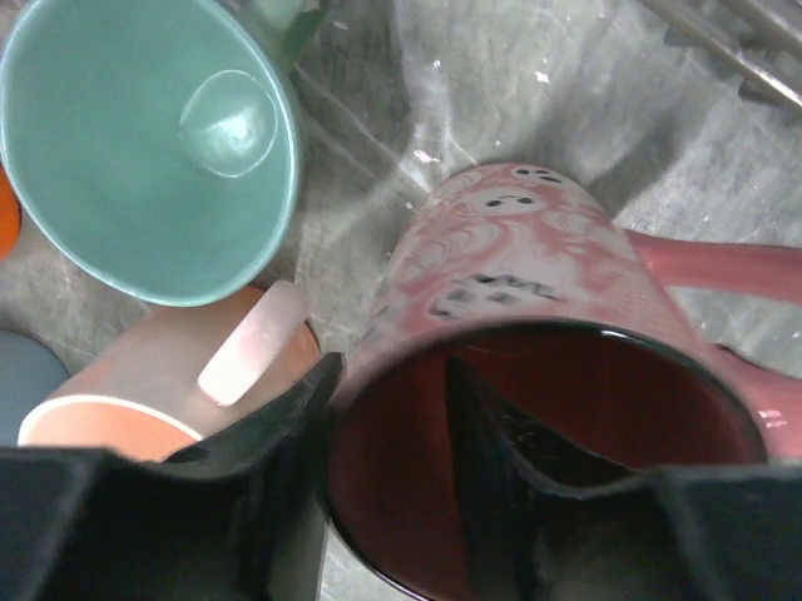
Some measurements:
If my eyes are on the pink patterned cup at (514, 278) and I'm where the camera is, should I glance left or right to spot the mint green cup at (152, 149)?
left
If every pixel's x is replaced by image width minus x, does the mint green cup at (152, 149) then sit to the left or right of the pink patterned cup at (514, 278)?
right
